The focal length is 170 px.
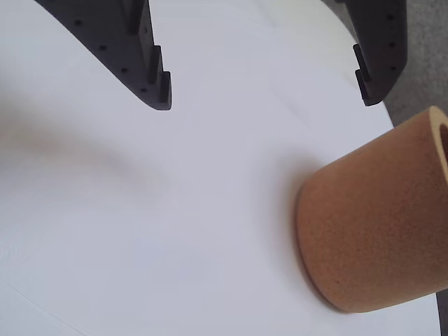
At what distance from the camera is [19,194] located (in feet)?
0.383
